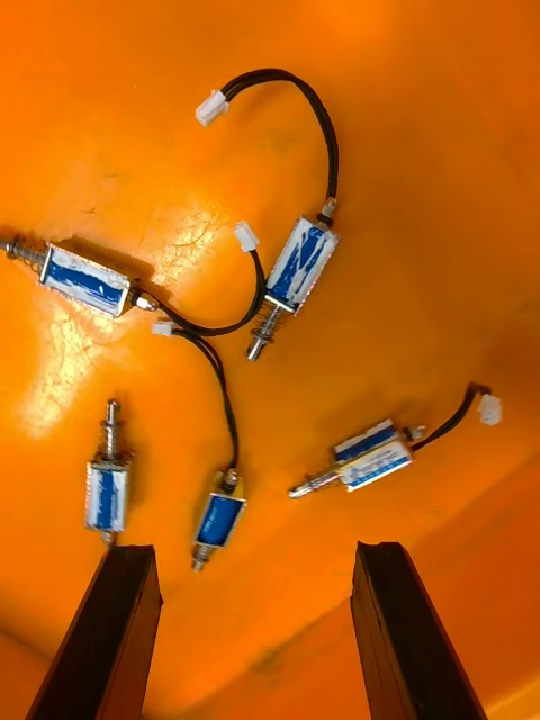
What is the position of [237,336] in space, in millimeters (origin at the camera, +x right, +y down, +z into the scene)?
(-8, -5, 169)

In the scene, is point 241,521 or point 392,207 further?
point 241,521

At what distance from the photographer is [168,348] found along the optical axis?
170mm

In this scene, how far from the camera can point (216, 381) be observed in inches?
6.89

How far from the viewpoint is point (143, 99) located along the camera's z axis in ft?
0.469

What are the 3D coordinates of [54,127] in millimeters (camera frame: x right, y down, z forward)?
(-68, -73, 145)

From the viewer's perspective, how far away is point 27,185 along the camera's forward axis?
15.1 centimetres

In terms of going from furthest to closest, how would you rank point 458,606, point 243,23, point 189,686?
point 189,686 > point 458,606 > point 243,23

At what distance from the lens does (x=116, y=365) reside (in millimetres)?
172

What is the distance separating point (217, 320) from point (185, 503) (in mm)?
84

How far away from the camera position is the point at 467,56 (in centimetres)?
14.0

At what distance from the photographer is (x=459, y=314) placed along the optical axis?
0.168 meters

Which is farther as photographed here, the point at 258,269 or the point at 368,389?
the point at 368,389

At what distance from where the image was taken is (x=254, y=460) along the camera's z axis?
0.187 metres

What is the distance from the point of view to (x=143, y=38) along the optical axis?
13.8 cm

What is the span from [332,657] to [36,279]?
0.208 meters

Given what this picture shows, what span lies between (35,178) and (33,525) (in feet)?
0.479

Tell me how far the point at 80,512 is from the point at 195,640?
3.64 inches

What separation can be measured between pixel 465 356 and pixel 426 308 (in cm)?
2.6

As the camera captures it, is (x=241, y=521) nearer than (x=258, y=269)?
No

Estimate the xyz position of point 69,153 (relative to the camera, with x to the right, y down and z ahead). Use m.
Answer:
(-0.064, -0.066, 0.148)

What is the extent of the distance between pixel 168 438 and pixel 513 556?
14.4 centimetres

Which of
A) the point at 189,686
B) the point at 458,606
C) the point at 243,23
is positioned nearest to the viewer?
the point at 243,23
